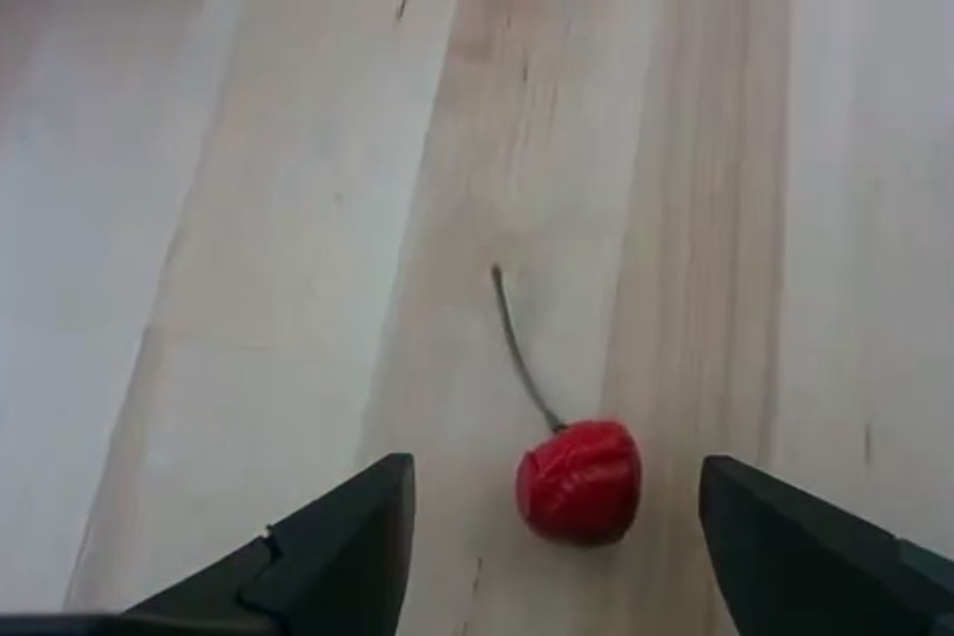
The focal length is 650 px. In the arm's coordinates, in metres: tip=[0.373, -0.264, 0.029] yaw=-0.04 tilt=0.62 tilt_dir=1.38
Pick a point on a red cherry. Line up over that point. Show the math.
Red cherry: pixel (580, 480)
Spot straight below the gripper: (560, 481)
Gap right in the image ≈ 0.003 m
Gap up in the image ≈ 0.000 m
Image right, in the arm's axes = (cos(yaw), sin(yaw)) = (cos(-0.04), sin(-0.04)) = (0.999, -0.040)
Image up, in the arm's axes = (-sin(yaw), cos(yaw)) = (0.040, 0.999)
Move = gap right · image right + gap up · image up = 0.003 · (0.999, -0.040) + 0.000 · (0.040, 0.999) = (0.003, 0.000) m
Target = tip + move = (0.373, -0.264) + (0.003, 0.000) = (0.376, -0.264) m
Length of the move = √(0.003² + 0.000²) = 0.003 m
Lined up already (within 0.02 m)? 0.003 < 0.02, so yes
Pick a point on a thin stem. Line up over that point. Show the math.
Thin stem: pixel (514, 349)
Spot straight below the gripper: (560, 481)
Gap right in the image ≈ -0.006 m
Gap up in the image ≈ 0.026 m
Image right, in the arm's axes = (cos(yaw), sin(yaw)) = (cos(-0.04), sin(-0.04)) = (0.999, -0.040)
Image up, in the arm's axes = (-sin(yaw), cos(yaw)) = (0.040, 0.999)
Move = gap right · image right + gap up · image up = -0.006 · (0.999, -0.040) + 0.026 · (0.040, 0.999) = (-0.005, 0.026) m
Target = tip + move = (0.373, -0.264) + (-0.005, 0.026) = (0.368, -0.238) m
Length of the move = √((-0.005)² + 0.026²) = 0.026 m
Lined up already (within 0.02 m)? 0.026 ≥ 0.02, so no
